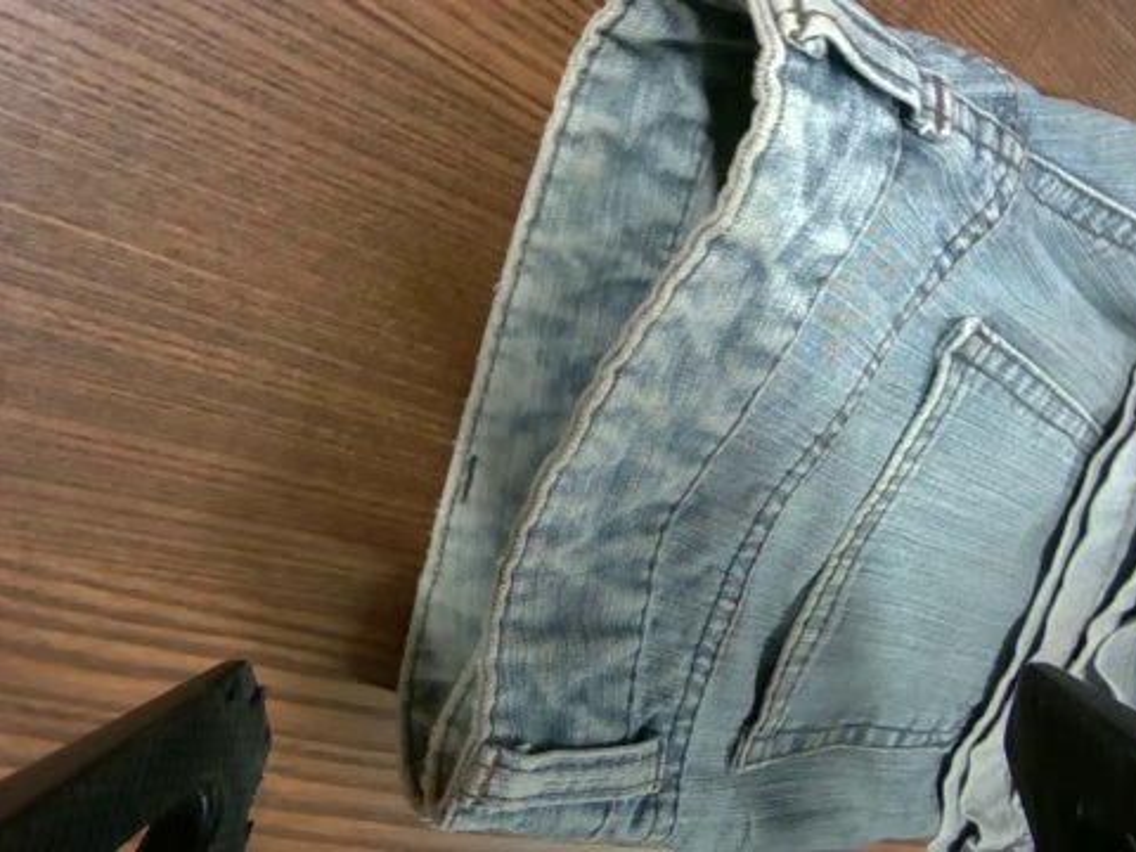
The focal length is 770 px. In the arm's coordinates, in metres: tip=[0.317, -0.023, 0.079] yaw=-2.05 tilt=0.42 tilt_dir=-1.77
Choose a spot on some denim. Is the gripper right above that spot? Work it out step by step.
Denim: at (933, 415)
Spot straight below the gripper: (477, 450)
Gap right in the picture ≈ 0.127 m
Gap up in the picture ≈ -0.005 m (measured parallel to the ground, though from here the point appears above the landing spot)
Picture right, in the arm's axes = (cos(yaw), sin(yaw)) = (cos(-2.05), sin(-2.05)) = (-0.461, -0.887)
Picture up, in the arm's axes = (-sin(yaw), cos(yaw)) = (0.887, -0.461)
Move = gap right · picture right + gap up · picture up = 0.127 · (-0.461, -0.887) + (-0.005) · (0.887, -0.461) = (-0.063, -0.110) m
Goal = tip + move = (0.317, -0.023) + (-0.063, -0.110) = (0.254, -0.133) m
Distance to move = √((-0.063)² + (-0.110)²) = 0.127 m
Lined up (within 0.02 m)? 0.127 ≥ 0.02, so no
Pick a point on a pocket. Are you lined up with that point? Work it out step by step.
Pocket: at (921, 588)
Spot straight below the gripper: (477, 450)
Gap right in the picture ≈ 0.133 m
Gap up in the picture ≈ -0.064 m
Picture right, in the arm's axes = (cos(yaw), sin(yaw)) = (cos(-2.05), sin(-2.05)) = (-0.461, -0.887)
Picture up, in the arm's axes = (-sin(yaw), cos(yaw)) = (0.887, -0.461)
Move = gap right · picture right + gap up · picture up = 0.133 · (-0.461, -0.887) + (-0.064) · (0.887, -0.461) = (-0.118, -0.088) m
Goal = tip + move = (0.317, -0.023) + (-0.118, -0.088) = (0.199, -0.111) m
Distance to move = √((-0.118)² + (-0.088)²) = 0.147 m
Lined up (within 0.02 m)? 0.147 ≥ 0.02, so no
